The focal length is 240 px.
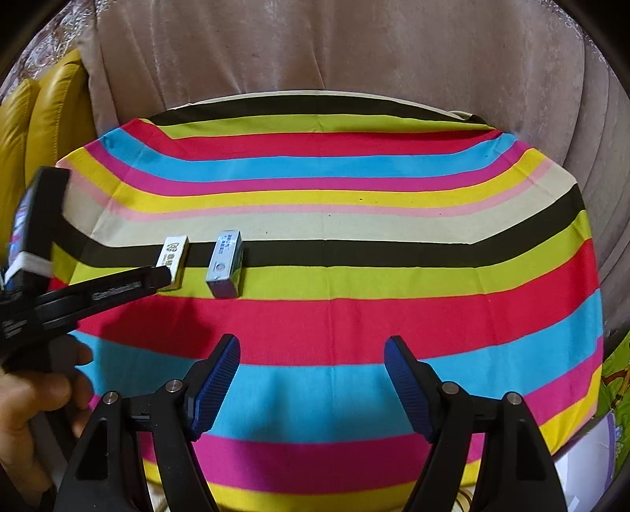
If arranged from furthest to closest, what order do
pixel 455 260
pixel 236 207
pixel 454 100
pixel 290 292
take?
1. pixel 454 100
2. pixel 236 207
3. pixel 455 260
4. pixel 290 292

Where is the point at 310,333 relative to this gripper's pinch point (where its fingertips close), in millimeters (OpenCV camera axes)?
(-2, 17, 78)

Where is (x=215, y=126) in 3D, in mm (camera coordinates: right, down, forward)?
(-204, -312, 424)

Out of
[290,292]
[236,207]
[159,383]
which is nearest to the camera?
[159,383]

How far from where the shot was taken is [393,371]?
0.098 meters

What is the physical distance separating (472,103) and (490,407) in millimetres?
606

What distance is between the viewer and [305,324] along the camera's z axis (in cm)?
21.3

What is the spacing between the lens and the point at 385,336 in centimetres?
20.4

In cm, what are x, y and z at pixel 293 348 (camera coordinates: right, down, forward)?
(-1.5, 6.4, 19.8)

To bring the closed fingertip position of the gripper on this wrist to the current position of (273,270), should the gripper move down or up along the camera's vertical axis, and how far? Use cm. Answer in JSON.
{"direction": "up", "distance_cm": 3.8}

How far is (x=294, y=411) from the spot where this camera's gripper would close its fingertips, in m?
0.078

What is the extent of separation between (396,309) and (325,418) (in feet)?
0.397

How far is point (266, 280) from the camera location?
0.809 ft

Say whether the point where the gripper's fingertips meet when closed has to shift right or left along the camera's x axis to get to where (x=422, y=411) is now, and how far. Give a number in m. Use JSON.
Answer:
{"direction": "right", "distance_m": 0.037}

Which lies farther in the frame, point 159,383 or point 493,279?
point 493,279

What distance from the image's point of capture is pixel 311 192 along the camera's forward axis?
36.7 centimetres

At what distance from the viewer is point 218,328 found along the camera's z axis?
0.209 metres

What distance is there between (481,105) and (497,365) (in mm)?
538

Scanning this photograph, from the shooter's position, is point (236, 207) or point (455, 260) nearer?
point (455, 260)

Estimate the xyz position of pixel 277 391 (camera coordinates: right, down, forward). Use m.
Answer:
(-0.026, 0.093, 0.173)

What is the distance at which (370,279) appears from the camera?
0.247 m

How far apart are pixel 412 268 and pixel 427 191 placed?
0.193 meters

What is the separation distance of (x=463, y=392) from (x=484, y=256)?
277 millimetres

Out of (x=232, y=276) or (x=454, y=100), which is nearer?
(x=232, y=276)

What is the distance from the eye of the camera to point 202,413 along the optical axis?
0.067 meters

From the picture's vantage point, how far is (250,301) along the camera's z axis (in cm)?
22.9

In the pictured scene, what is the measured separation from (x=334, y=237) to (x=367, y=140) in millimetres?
278
